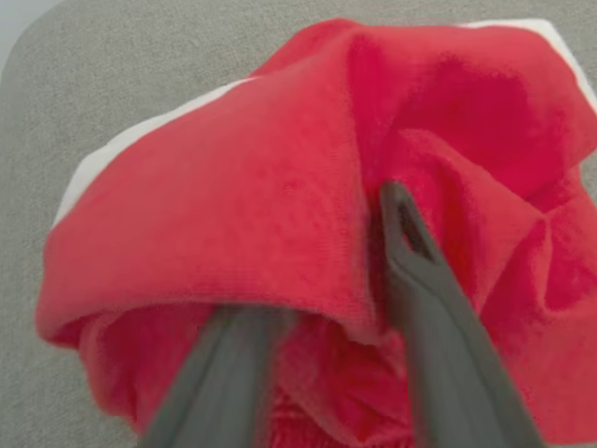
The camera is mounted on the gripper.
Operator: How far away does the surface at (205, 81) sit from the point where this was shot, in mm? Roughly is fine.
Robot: about 256 mm
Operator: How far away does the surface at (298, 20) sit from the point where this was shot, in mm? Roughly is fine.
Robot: about 278 mm
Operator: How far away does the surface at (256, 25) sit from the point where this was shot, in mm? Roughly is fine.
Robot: about 281 mm
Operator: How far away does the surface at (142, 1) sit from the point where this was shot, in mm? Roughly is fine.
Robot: about 314 mm
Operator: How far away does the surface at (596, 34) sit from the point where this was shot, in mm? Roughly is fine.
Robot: about 244 mm
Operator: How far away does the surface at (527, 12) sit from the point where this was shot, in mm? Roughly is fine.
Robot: about 258 mm
